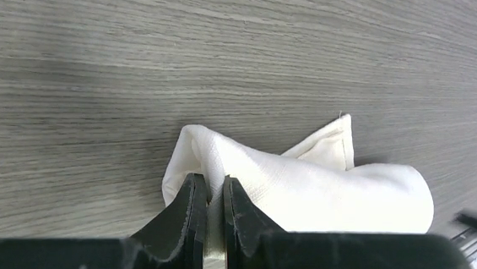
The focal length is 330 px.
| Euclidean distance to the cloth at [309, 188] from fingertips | 6.2 cm |
